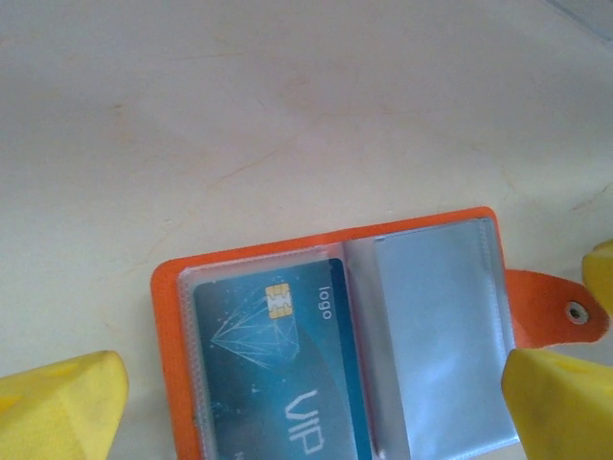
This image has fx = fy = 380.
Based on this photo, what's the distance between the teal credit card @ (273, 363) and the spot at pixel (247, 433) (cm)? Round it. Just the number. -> 2
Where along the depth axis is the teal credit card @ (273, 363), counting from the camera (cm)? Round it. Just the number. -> 11
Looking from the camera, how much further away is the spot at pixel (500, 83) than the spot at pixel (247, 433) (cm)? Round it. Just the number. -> 7
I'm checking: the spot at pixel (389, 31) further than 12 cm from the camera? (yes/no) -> Yes
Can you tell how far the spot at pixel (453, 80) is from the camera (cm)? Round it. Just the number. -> 17
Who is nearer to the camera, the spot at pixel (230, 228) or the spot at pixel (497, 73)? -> spot at pixel (230, 228)
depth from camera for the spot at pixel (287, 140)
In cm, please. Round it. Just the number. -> 15
